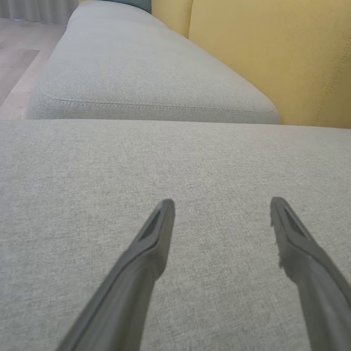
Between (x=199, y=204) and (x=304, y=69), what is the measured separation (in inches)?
21.86

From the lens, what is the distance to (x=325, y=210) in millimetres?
196

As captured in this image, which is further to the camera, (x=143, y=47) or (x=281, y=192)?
(x=143, y=47)

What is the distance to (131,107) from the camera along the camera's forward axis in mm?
485

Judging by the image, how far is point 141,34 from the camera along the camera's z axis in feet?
3.016

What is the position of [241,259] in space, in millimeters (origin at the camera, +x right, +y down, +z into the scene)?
(43, 55, 153)

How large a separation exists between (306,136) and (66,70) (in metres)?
0.477

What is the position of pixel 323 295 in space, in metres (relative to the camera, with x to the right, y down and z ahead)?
(0.037, 0.030, 0.054)

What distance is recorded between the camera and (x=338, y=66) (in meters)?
0.490

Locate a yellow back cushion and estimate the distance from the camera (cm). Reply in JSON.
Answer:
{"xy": [301, 54], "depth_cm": 57.1}

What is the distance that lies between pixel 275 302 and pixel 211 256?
4.7 cm

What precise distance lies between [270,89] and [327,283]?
2.387 feet

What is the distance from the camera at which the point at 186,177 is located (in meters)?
0.222

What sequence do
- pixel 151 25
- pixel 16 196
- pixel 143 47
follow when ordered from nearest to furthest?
pixel 16 196 → pixel 143 47 → pixel 151 25

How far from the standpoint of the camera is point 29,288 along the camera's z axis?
0.135 meters

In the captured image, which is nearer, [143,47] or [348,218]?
[348,218]

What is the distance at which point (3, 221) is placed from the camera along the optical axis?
6.71 inches

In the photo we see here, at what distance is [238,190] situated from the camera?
0.210m
